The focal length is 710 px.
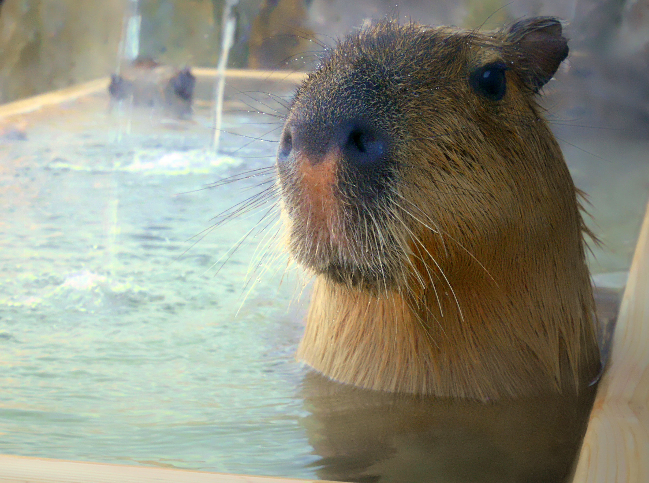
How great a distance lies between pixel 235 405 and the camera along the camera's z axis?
1684 millimetres

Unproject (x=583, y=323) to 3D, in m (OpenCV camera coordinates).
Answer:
(0.67, 0.21, 1.84)

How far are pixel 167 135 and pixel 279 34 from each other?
1.78m

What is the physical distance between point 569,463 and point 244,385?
856 millimetres

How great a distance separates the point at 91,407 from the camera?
1.62 m

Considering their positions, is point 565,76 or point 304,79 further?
point 565,76

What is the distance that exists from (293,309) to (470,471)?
52.9 inches

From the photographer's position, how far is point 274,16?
6.06 meters

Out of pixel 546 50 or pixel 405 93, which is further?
pixel 546 50

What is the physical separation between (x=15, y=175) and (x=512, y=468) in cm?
340

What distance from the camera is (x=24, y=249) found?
279 cm

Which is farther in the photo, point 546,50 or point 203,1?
point 203,1

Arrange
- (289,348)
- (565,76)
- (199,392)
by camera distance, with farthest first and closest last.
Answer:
1. (565,76)
2. (289,348)
3. (199,392)

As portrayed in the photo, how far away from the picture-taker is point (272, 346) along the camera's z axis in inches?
85.4

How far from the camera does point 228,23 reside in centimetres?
711

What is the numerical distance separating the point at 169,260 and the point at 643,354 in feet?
6.18

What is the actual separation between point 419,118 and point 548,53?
59 cm

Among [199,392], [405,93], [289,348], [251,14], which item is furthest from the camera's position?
[251,14]

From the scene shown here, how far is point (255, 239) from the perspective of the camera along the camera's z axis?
356 centimetres

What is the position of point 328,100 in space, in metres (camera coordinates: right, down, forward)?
(0.01, -0.27, 1.36)

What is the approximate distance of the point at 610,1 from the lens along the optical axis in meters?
6.01

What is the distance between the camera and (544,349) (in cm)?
174

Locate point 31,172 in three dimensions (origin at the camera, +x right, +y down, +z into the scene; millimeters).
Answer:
(-1646, -387, 4008)
